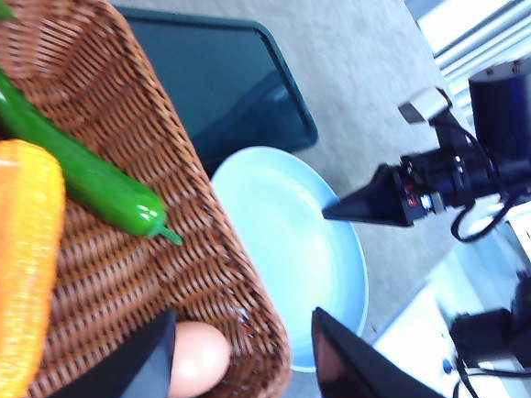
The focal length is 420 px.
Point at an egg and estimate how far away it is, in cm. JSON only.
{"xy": [202, 348], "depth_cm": 25.0}
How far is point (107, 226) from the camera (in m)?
0.284
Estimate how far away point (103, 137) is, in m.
0.299
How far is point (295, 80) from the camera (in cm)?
52.3
